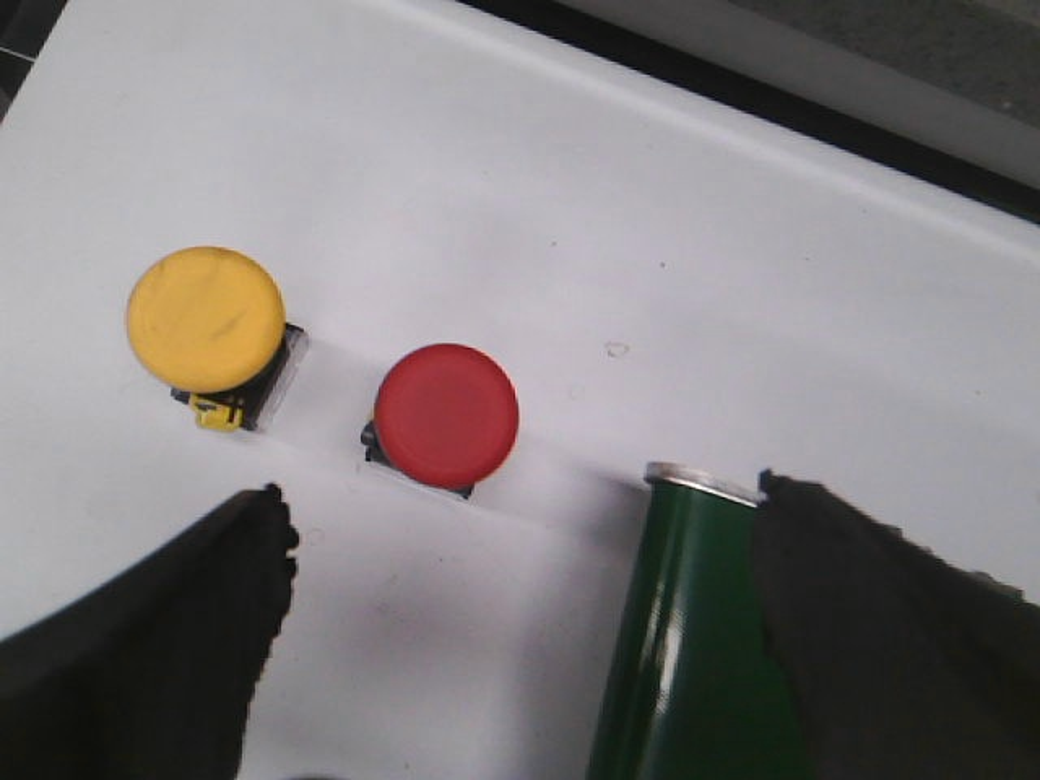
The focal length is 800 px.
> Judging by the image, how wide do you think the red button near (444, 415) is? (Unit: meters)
Approximately 0.039 meters.
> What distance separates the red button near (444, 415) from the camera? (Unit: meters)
Approximately 0.211 meters.
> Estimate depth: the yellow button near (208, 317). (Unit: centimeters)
Approximately 20.6 centimeters.
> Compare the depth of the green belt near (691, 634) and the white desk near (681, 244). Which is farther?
The white desk.
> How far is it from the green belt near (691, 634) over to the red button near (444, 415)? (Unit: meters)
Approximately 0.089 meters.
